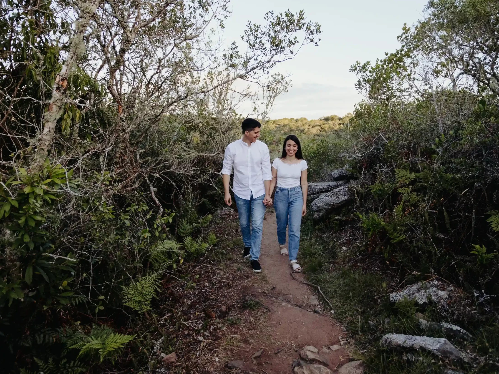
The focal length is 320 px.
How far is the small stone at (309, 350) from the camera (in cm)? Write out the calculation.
Edge pixels: (299, 350), (318, 350)
Physical span ≈ 19.9 cm
Span in pixels = 318 − 299 = 19 px
Depth = focal length × physical span ÷ span in pixels = 320 × 19.9 ÷ 19 = 335.2 cm
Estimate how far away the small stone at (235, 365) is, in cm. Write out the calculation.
Edge pixels: (226, 364), (242, 364)
Physical span ≈ 16.3 cm
Span in pixels = 242 − 226 = 16 px
Depth = focal length × physical span ÷ span in pixels = 320 × 16.3 ÷ 16 = 326.0 cm
